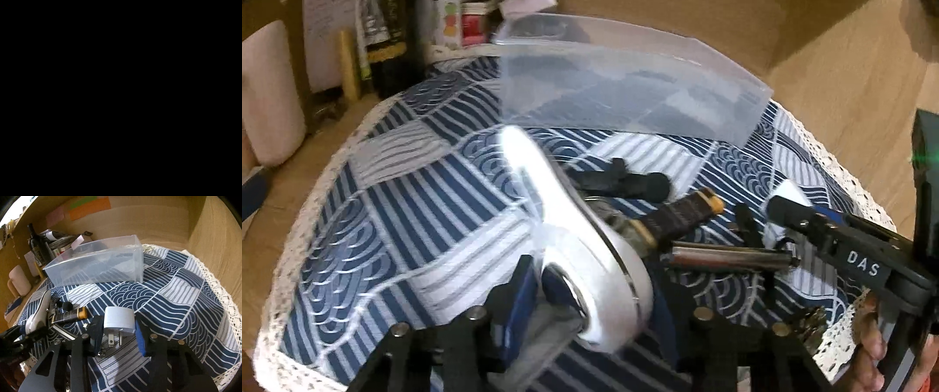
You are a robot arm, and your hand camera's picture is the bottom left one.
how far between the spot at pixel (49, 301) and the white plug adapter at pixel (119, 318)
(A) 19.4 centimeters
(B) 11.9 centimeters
(A)
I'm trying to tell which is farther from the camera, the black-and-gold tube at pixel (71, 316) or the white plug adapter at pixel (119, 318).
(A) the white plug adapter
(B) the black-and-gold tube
(B)
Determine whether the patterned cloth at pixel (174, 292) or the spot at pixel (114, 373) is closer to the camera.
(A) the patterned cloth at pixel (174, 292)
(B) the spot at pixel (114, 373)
(B)
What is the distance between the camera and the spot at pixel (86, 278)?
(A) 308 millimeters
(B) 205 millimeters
(B)
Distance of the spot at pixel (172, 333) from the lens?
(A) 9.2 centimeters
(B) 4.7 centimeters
(A)
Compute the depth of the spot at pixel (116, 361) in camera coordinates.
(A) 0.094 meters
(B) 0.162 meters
(A)
